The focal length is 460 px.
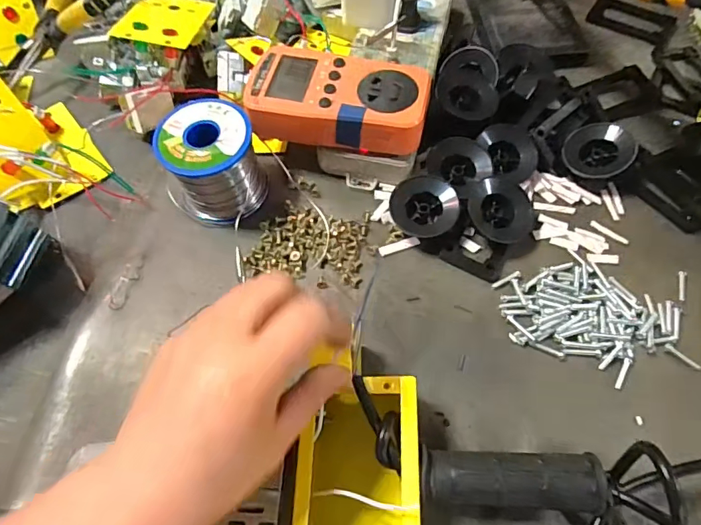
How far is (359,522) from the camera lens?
0.26 metres

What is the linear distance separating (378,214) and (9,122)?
0.29m

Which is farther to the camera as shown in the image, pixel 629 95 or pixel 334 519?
pixel 629 95

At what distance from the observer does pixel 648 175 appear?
1.198 feet

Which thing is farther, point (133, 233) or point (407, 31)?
point (407, 31)

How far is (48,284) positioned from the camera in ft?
1.07

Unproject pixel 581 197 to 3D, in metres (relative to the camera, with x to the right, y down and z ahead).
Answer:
(0.177, -0.050, 0.355)

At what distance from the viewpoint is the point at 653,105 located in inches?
15.76

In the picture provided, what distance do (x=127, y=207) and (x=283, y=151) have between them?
0.13 m

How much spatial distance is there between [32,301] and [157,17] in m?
0.25

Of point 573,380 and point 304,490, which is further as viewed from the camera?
point 573,380

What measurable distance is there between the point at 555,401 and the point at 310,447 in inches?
6.15

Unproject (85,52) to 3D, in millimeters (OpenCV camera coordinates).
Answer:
(-232, -184, 405)

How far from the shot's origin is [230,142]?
0.31m

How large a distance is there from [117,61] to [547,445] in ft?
1.45

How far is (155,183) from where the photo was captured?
14.64 inches

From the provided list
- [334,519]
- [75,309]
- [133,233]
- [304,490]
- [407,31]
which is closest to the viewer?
[304,490]

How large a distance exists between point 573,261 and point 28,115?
0.43 meters

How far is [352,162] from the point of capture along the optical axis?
350 mm

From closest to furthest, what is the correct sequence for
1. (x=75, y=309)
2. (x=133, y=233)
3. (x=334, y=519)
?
(x=334, y=519) → (x=75, y=309) → (x=133, y=233)

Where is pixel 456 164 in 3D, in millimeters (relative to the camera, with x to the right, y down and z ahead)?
(80, -74, 349)

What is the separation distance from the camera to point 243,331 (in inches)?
7.62

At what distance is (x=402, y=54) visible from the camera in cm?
39.4
